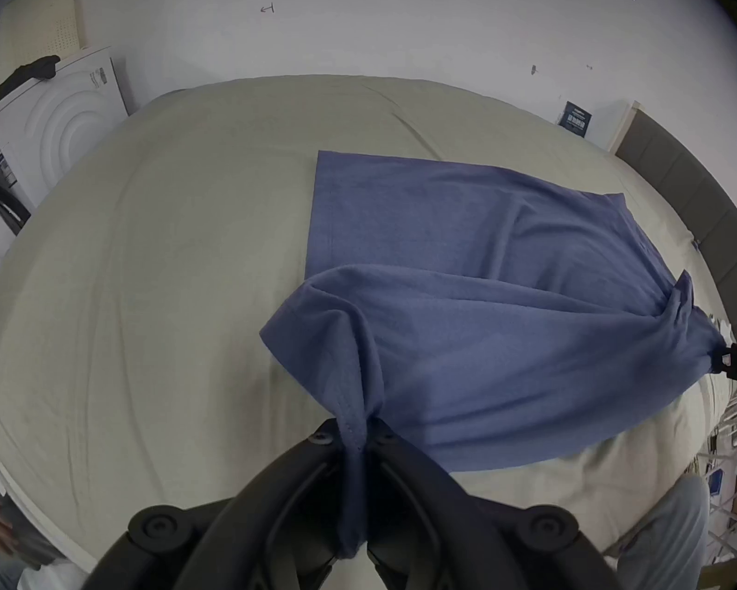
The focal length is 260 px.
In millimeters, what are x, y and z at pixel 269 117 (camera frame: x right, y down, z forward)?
(-165, -310, 367)

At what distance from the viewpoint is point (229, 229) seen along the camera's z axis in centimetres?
21.5

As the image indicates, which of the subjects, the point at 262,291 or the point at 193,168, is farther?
the point at 193,168

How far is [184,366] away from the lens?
146mm

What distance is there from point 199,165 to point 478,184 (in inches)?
13.73

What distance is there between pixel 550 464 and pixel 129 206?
50.1 centimetres

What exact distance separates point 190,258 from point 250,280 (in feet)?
0.224

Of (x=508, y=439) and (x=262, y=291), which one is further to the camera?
(x=262, y=291)

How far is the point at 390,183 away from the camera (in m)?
0.252

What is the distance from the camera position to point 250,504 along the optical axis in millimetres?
47

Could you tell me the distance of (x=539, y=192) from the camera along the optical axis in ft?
0.942

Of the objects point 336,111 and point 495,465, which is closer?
point 495,465

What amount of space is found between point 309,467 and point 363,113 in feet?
1.616

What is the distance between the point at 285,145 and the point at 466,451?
38.0 centimetres

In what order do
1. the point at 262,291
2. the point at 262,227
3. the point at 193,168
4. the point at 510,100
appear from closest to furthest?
the point at 262,291 → the point at 262,227 → the point at 193,168 → the point at 510,100

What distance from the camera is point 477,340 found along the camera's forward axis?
16.3cm

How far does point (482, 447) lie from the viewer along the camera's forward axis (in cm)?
13.7

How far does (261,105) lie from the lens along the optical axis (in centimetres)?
40.7

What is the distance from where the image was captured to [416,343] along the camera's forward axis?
0.506 feet

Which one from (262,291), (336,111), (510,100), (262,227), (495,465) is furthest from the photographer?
(510,100)

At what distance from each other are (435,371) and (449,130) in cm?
42.7

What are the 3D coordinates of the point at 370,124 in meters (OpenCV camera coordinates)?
(0.007, -0.273, 0.365)

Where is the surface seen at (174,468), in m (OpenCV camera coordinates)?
(-0.120, 0.108, 0.109)
